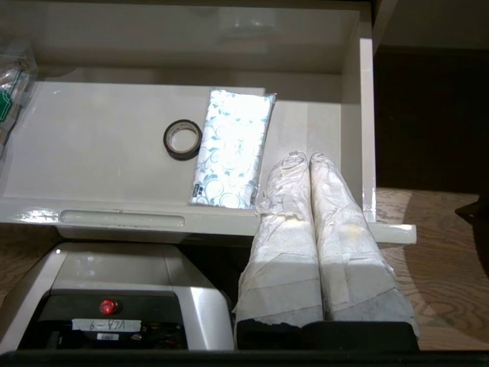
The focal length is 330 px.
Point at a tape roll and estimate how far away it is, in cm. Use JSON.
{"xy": [181, 125], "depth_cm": 55.1}
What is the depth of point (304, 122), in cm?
56.1
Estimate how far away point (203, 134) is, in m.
0.53
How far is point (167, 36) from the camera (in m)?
0.50
